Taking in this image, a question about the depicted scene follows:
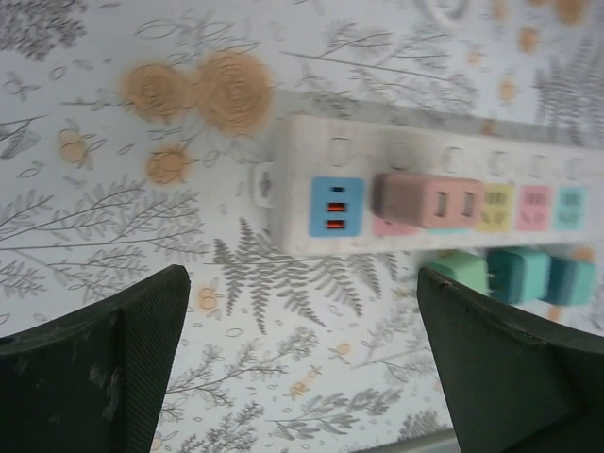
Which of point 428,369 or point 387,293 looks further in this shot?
point 428,369

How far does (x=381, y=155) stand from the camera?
0.218 metres

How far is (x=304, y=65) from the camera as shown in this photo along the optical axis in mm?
223

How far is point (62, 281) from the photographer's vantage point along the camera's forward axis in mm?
193

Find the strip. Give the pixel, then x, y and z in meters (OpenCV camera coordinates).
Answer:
(311, 165), at (0.007, -0.034, 0.203)

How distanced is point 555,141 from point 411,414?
26.5cm

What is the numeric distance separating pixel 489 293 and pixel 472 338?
0.237m

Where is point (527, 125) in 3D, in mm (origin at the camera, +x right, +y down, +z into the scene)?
(188, -84, 302)

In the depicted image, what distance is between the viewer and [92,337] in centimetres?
8.3

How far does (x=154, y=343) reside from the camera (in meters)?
0.116

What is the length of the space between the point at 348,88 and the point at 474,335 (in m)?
0.182

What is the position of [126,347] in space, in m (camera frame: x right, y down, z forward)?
(-0.046, 0.032, 0.099)

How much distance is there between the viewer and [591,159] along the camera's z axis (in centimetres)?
29.2

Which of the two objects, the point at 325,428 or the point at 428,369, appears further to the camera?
the point at 428,369

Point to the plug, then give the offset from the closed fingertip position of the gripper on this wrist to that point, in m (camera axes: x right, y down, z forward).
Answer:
(427,201), offset (0.061, -0.031, 0.031)

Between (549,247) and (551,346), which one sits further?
(549,247)

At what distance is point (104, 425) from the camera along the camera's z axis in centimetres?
8.8

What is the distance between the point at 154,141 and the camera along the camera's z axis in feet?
0.651

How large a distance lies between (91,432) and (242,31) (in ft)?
0.655
